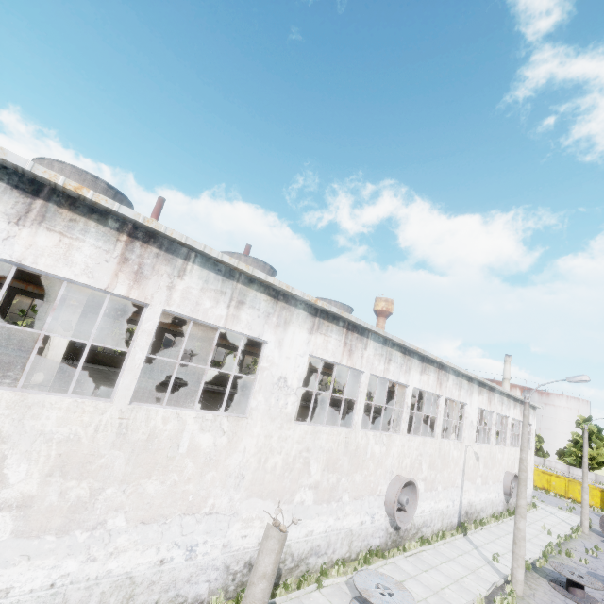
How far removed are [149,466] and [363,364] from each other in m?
9.31

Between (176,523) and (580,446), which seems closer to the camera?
(176,523)

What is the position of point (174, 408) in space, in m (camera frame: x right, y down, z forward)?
(-3.67, 3.05, 8.67)

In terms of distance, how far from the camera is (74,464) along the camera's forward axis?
7039 mm

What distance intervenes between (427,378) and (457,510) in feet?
32.2

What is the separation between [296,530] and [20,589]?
7.91 meters

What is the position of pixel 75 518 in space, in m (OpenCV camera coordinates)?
(-5.28, 5.03, 7.02)

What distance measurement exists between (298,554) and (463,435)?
1515 centimetres

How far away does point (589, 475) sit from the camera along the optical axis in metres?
43.3

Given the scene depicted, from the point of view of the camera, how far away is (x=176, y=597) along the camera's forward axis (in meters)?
8.41

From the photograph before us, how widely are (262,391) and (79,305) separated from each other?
6.47 metres

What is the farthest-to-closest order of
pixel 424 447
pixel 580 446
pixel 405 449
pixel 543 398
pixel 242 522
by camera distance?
pixel 543 398 > pixel 580 446 > pixel 424 447 > pixel 405 449 > pixel 242 522

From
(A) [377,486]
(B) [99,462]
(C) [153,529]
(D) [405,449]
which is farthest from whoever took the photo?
(D) [405,449]

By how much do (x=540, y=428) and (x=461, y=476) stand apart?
7075 cm

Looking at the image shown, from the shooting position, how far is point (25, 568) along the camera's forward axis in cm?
646

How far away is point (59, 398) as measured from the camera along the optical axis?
6.91 m

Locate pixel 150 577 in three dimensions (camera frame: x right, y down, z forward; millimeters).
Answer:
(-4016, 7295, 8008)

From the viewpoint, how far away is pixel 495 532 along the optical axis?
2092 cm

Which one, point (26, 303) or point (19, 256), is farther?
point (26, 303)

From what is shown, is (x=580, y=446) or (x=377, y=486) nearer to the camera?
(x=377, y=486)

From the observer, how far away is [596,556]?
21000 mm

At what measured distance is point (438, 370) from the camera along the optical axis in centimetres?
1884

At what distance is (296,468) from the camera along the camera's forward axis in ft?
37.1
